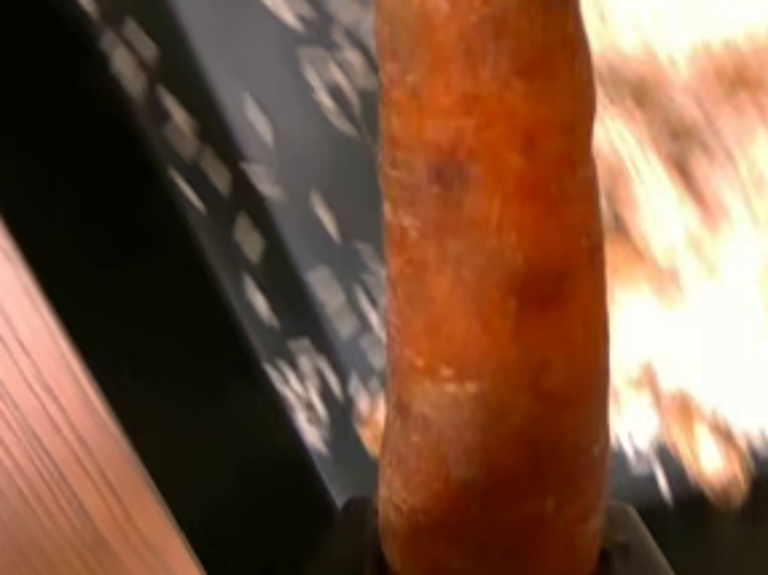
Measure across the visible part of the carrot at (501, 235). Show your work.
Actual span ≈ 1.8 cm
Edge pixels: (389, 236), (601, 235)
Apparent span = √((601 − 389)² + (236 − 235)²) = 212 px
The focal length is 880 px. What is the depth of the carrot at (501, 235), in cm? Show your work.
Depth = focal length × actual span / apparent span = 880 × 1.8 / 212 = 7.5 cm
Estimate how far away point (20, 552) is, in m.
0.234
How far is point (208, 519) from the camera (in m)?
0.221
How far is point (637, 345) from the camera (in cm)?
18.2
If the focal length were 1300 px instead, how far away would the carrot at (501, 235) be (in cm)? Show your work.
Depth = focal length × actual span / apparent span = 1300 × 1.8 / 212 = 11.0 cm
